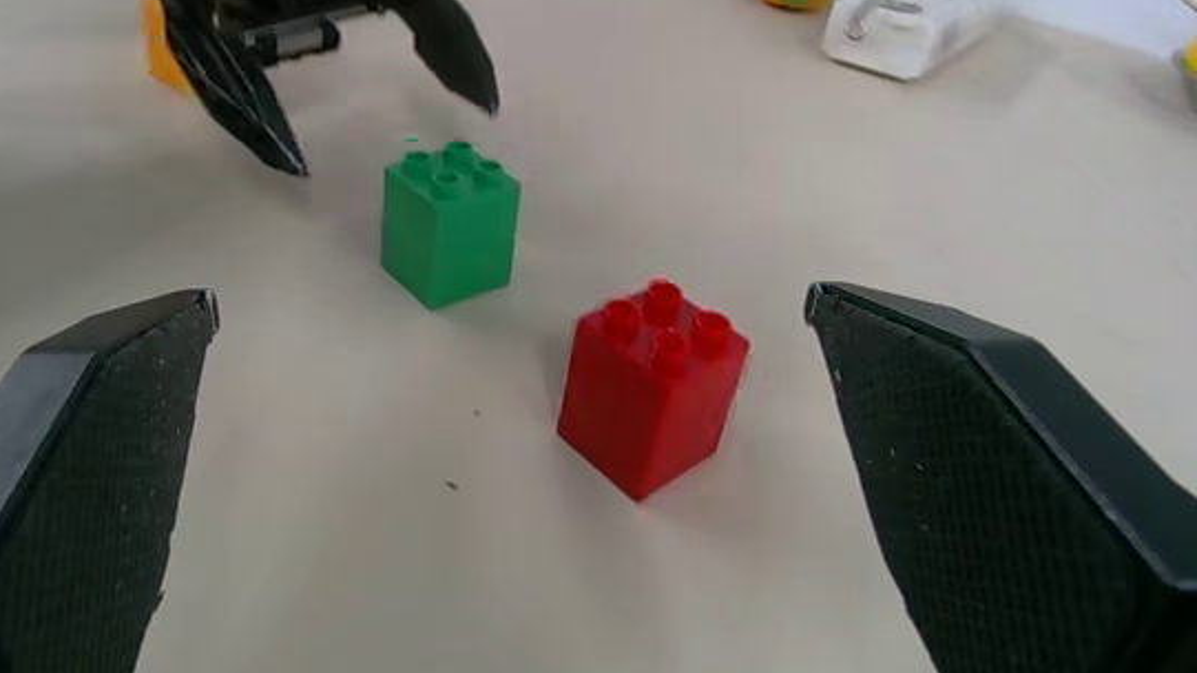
(1) I'd like the distance from the camera to the green cube at pixel [452, 202]. Answer in cm. Round it. Say it as you would aloud.
Solution: Twenty-six centimetres
(2) Is the breadth of the green cube at pixel [452, 202] smaller than 3.2 centimetres? (Y/N)
Solution: N
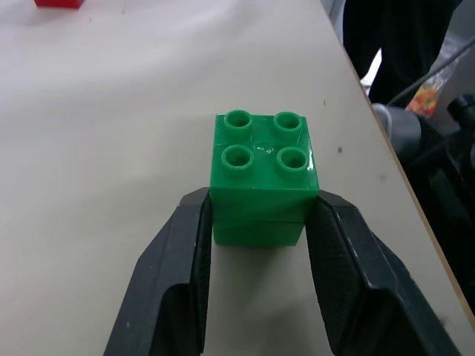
(3) I'd like the distance from the camera to the green cube at pixel [264, 181]. Answer in cm. Round it. Say it as you would aloud.
Solution: Nine centimetres
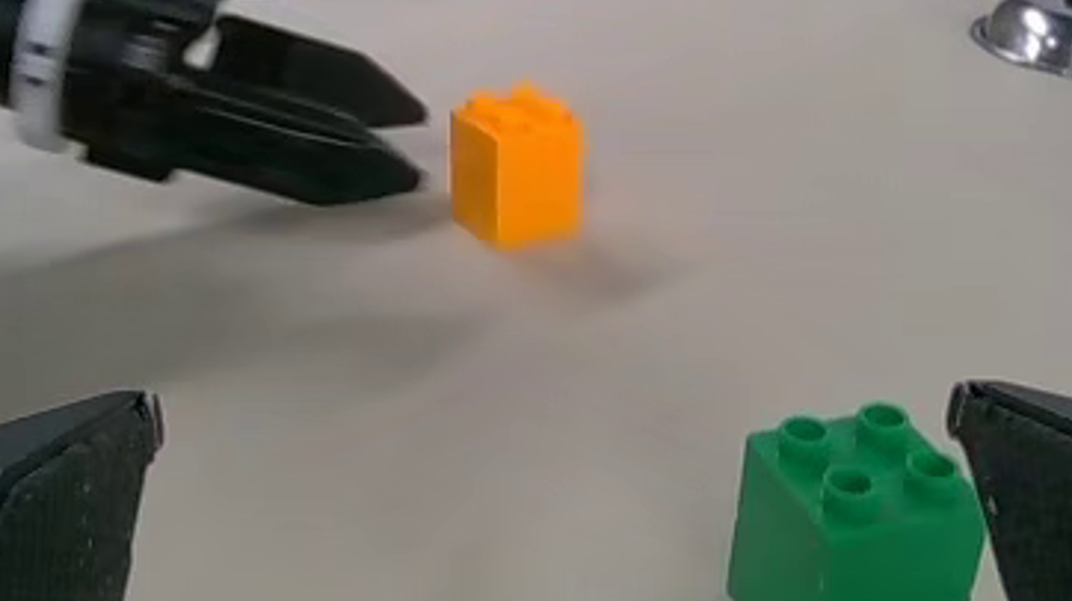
(4) I'd like the distance from the camera to the green cube at pixel [857, 525]. Answer in cm. Round it. Say it as you would aloud.
Solution: Twenty centimetres
